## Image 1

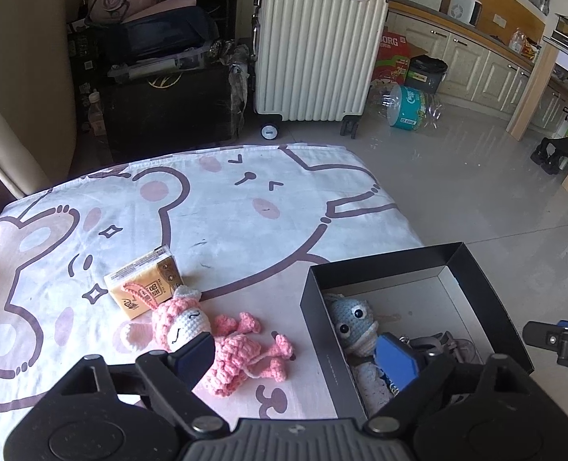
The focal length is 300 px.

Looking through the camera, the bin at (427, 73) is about 107.0cm away.
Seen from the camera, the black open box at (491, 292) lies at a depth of 26.9cm.
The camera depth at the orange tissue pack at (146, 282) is 27.0cm.
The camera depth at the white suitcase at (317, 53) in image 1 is 73.4cm.
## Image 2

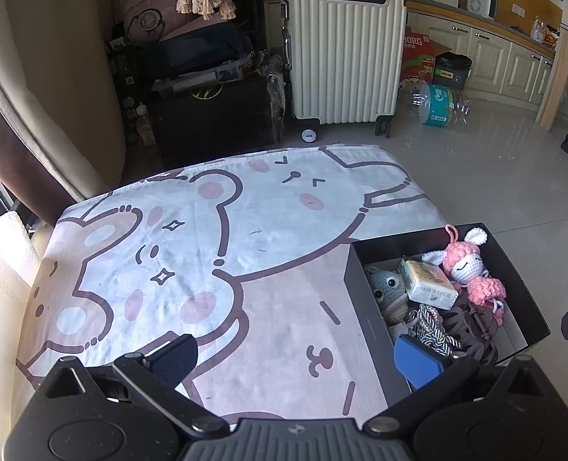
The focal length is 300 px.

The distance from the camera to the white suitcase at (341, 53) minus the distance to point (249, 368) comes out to 47.2cm.
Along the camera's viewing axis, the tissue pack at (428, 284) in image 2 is 28.5cm out.
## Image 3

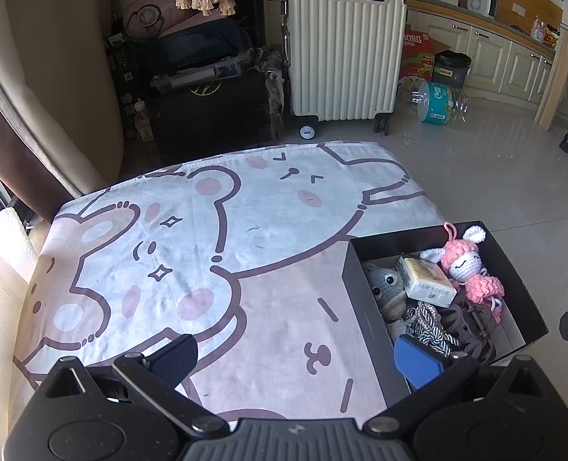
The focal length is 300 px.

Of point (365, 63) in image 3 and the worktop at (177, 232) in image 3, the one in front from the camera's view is the worktop at (177, 232) in image 3.
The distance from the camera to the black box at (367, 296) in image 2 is 28.6cm.
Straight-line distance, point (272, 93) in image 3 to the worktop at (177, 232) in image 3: 56.4cm.
